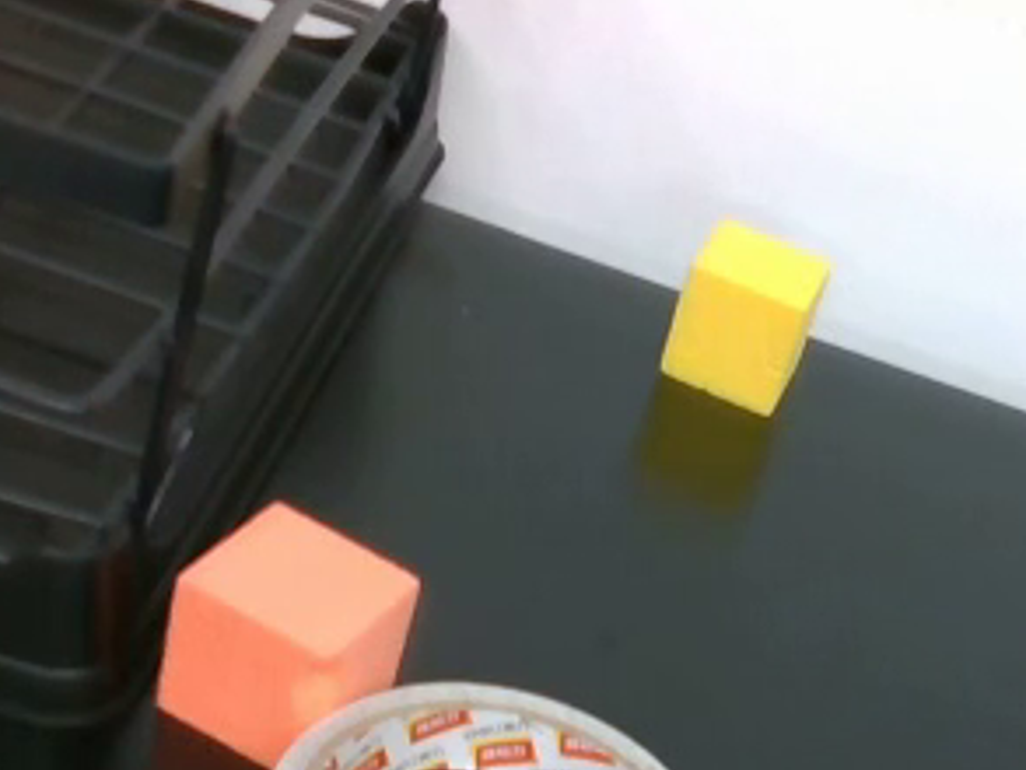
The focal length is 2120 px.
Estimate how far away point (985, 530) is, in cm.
61.3
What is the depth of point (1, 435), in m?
0.492
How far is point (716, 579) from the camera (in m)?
0.555
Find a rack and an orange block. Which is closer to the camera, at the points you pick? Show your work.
Rack: at (36, 267), depth ≈ 54.4 cm
Orange block: at (292, 617), depth ≈ 43.6 cm
Comparison: 43.6 < 54.4
Answer: orange block
